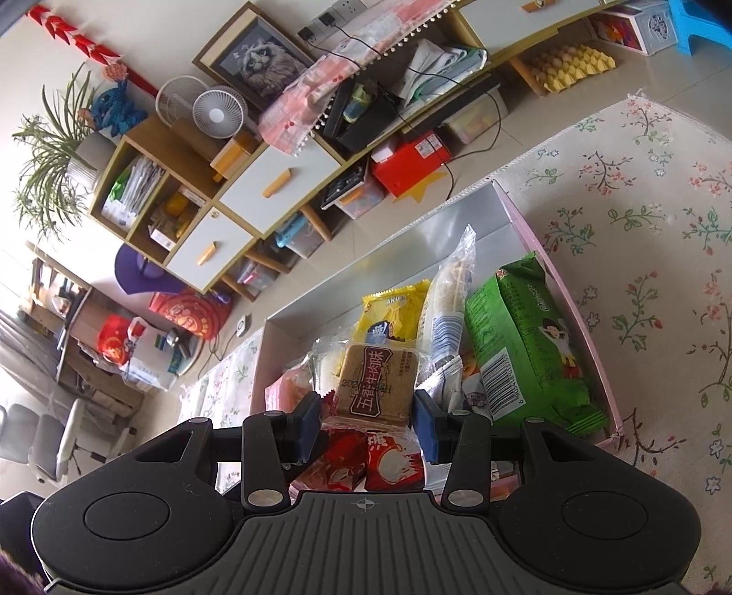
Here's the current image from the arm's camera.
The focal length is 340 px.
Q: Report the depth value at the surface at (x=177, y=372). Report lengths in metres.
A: I'd say 1.632 m.
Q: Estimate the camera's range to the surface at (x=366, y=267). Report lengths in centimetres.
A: I'd say 29.1 cm.
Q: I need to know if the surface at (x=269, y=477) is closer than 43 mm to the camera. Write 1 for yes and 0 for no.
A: 0
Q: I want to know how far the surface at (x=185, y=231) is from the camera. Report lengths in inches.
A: It's 43.1 in away.
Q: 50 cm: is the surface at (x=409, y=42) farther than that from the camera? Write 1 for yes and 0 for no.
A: 1
